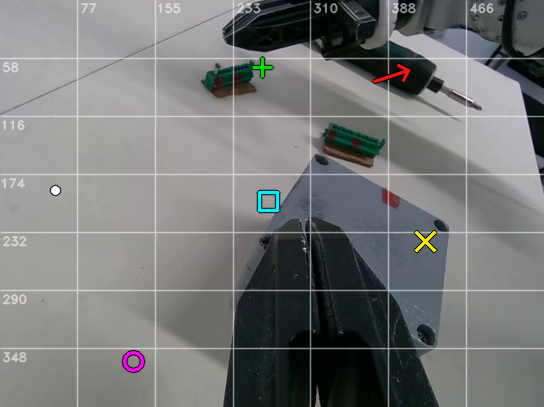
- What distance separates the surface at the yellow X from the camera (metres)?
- Approximately 0.154 meters.
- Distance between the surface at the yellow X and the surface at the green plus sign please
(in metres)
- Approximately 0.237 meters.
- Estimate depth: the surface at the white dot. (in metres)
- Approximately 0.174 meters.
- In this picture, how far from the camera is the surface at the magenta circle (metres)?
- Approximately 0.134 meters.
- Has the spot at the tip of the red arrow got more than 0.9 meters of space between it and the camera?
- No.
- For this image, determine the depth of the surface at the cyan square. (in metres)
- Approximately 0.213 meters.
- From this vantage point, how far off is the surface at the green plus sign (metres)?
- Approximately 0.321 meters.
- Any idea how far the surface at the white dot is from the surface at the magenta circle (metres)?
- Approximately 0.100 meters.
